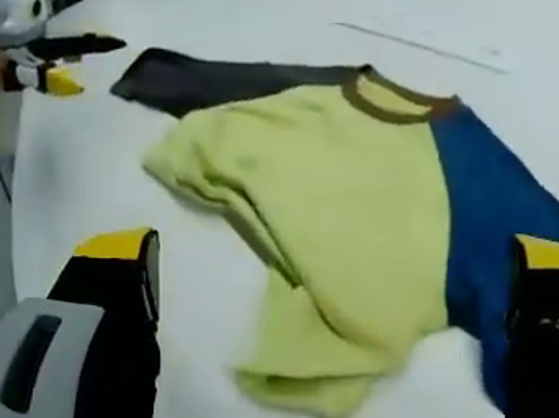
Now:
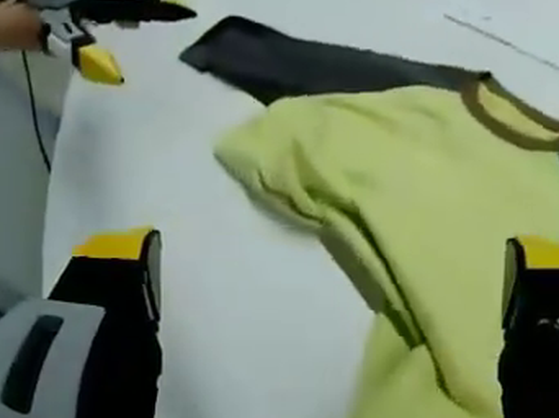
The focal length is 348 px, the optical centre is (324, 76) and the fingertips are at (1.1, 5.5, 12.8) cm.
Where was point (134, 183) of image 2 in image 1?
[82, 198]
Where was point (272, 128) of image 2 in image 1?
[183, 136]
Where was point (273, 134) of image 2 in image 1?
[183, 141]
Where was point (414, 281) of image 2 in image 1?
[292, 237]
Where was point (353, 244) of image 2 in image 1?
[243, 214]
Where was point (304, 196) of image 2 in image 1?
[205, 183]
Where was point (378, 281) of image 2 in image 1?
[264, 241]
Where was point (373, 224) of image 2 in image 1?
[256, 197]
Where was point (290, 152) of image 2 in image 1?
[193, 152]
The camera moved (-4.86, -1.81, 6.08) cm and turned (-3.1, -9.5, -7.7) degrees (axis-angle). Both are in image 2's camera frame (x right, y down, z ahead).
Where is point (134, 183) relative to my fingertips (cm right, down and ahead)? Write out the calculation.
In image 1: (82, 198)
Lens distortion: too large to triangulate
Depth ≈ 28.6 cm
Right of the camera ≈ -18.1 cm
Down from the camera ≈ 10.2 cm
From the fingertips = (right, down, depth) - fingertips = (-18.1, 10.2, 28.6) - (1.1, 5.5, 12.8) = (-19.2, 4.7, 15.8) cm
Between the fingers? no
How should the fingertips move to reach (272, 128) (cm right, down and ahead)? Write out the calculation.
In image 1: (183, 136)
Lens distortion: too large to triangulate
Depth ≈ 31.7 cm
Right of the camera = (x - centre x) · depth / focal length = (272 - 324) · 31.7 / 348 = -4.7 cm
Down from the camera = (y - centre y) · depth / focal length = (128 - 76) · 31.7 / 348 = 4.7 cm
From the fingertips = (right, down, depth) - fingertips = (-4.7, 4.7, 31.7) - (1.1, 5.5, 12.8) = (-5.8, -0.8, 18.9) cm
Between the fingers? no
